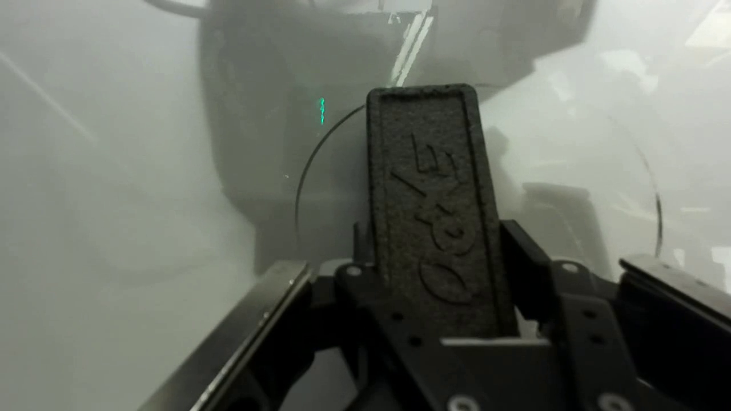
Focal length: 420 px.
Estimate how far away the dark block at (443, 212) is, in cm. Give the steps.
True span ≈ 4.5 cm
Edge pixels: (371, 225), (495, 203)
Apparent span = √((495 - 371)² + (225 - 203)²) = 126 px
Distance = focal length · true span / apparent span = 420 · 4.5 / 126 = 15.0 cm
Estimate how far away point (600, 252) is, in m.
0.170
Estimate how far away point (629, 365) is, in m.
0.080
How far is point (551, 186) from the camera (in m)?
0.179
